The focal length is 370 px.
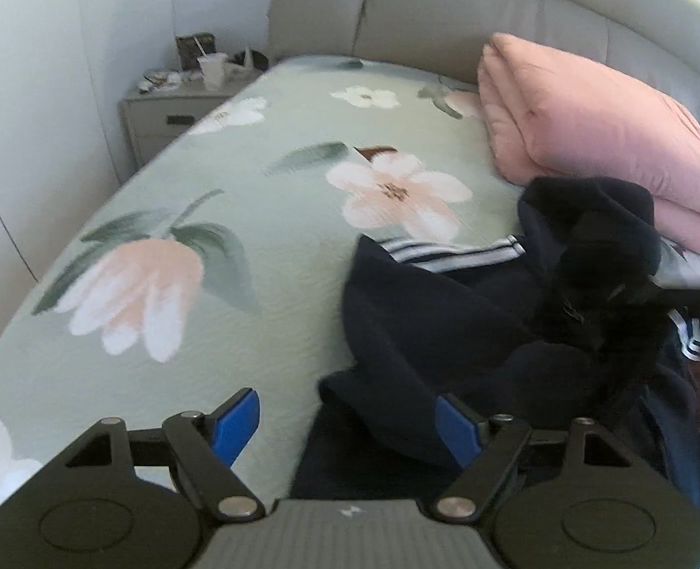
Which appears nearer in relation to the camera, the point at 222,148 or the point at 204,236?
the point at 204,236

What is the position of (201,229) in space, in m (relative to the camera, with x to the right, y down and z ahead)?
(-0.166, -0.063, 0.397)

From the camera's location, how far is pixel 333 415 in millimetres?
253

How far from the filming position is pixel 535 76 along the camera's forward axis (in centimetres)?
50.6

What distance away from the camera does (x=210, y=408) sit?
264 mm

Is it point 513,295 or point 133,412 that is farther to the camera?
point 513,295

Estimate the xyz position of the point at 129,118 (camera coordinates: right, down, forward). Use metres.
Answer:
(-0.712, -0.550, 0.988)

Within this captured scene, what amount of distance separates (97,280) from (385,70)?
81.6cm

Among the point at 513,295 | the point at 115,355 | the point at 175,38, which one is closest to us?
the point at 115,355

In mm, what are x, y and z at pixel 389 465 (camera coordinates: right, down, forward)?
(27, 121, 233)

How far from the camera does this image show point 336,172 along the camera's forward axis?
1.633 ft

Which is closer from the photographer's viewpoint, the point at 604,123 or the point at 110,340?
the point at 110,340

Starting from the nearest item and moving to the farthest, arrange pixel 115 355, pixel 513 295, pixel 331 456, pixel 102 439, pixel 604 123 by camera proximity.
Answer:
pixel 102 439, pixel 331 456, pixel 115 355, pixel 513 295, pixel 604 123

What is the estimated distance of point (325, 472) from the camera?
226 mm

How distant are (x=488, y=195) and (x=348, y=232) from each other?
232 mm

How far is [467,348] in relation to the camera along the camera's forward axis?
0.302 m

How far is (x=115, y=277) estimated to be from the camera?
1.124ft

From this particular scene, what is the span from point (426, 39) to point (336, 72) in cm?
25.3

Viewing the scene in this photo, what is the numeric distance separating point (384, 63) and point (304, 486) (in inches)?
38.19

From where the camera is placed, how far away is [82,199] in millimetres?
942

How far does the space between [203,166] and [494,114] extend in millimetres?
523

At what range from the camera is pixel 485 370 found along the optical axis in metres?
0.289

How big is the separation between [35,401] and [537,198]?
2.005ft
